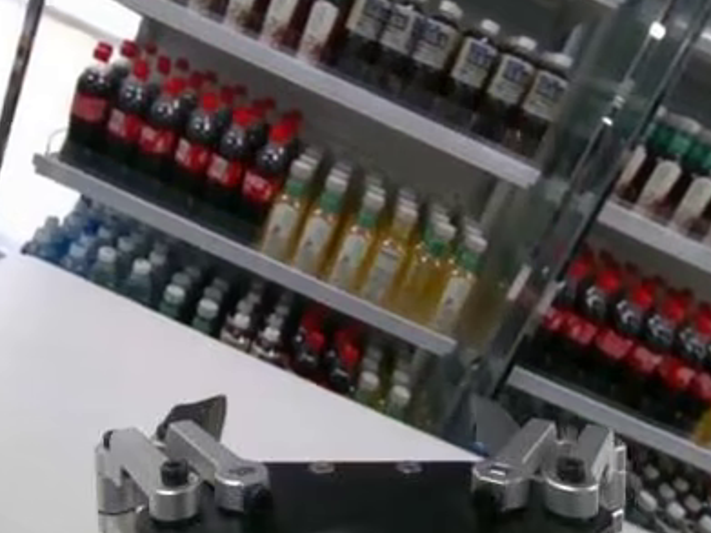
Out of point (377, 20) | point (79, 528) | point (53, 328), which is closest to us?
point (79, 528)

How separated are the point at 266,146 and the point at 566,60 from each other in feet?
1.772

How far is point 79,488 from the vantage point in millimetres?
370

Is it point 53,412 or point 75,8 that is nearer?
point 53,412

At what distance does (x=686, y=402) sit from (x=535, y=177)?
1.832 feet

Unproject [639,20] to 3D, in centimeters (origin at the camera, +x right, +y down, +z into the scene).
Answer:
(42.8, -37.1, 91.7)

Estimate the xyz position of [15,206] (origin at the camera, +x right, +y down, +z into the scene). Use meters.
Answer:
(-0.909, -0.160, 1.536)

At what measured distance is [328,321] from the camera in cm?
123.7

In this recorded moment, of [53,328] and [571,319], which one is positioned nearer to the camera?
[53,328]

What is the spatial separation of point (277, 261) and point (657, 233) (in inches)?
26.36

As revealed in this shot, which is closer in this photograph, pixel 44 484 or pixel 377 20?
pixel 44 484

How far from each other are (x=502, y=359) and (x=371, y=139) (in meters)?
0.515

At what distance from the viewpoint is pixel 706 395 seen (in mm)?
1186

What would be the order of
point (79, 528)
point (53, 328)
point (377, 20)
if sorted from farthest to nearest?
point (377, 20) > point (53, 328) > point (79, 528)

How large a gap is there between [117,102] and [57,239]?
30.3 centimetres

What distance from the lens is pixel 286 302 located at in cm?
126.0

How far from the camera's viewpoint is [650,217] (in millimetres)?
1067

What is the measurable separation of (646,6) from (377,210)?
0.527 meters

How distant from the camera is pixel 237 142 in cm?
106.2

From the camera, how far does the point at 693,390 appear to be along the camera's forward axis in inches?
46.82

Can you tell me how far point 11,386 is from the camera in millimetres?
418

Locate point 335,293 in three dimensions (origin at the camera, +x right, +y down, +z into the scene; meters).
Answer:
(-0.039, 0.050, 1.108)

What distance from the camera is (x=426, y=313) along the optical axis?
3.750 ft
